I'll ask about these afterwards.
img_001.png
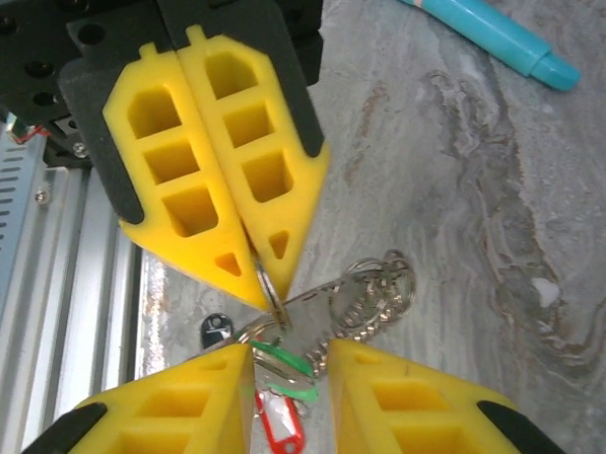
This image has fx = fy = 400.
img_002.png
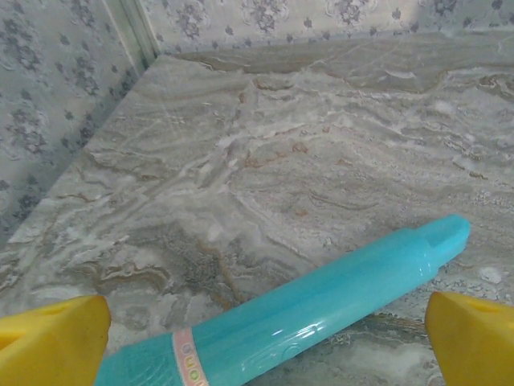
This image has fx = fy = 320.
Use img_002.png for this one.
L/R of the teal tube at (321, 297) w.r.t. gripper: Right
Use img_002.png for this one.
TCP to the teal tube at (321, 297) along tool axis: 4.9cm
